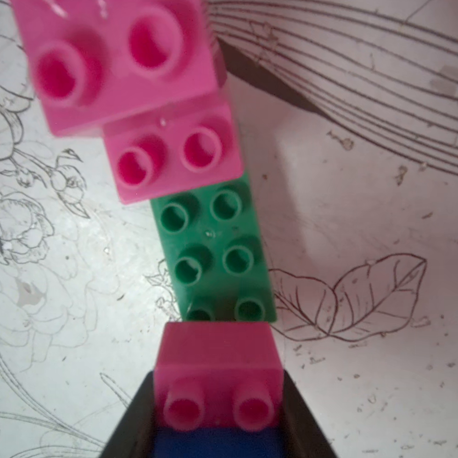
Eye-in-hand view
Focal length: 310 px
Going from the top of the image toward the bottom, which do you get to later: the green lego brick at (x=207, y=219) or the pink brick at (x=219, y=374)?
The pink brick
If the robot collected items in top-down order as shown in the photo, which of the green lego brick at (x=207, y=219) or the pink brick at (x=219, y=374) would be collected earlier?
The green lego brick
